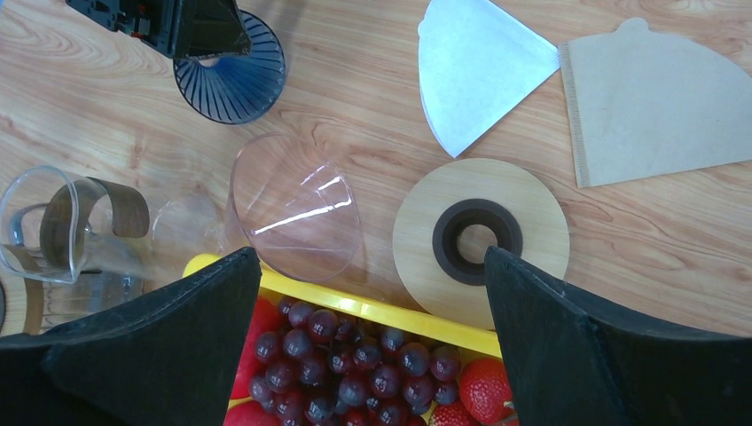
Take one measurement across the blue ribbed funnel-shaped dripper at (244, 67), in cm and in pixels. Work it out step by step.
True size ≈ 9.5 cm
Opposite edges: (192, 107), (279, 42)
Size in pixels = √((279 - 192)² + (107 - 42)²) = 109 px
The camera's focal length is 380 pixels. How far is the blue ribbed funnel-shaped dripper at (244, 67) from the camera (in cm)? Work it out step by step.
Distance = focal length × true size / size in pixels = 380 × 9.5 / 109 = 33.1 cm
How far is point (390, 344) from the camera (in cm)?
24.8
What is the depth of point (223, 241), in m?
0.35
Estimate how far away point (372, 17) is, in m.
0.34
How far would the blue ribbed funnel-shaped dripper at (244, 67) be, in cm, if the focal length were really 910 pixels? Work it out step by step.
Distance = focal length × true size / size in pixels = 910 × 9.5 / 109 = 79.3 cm
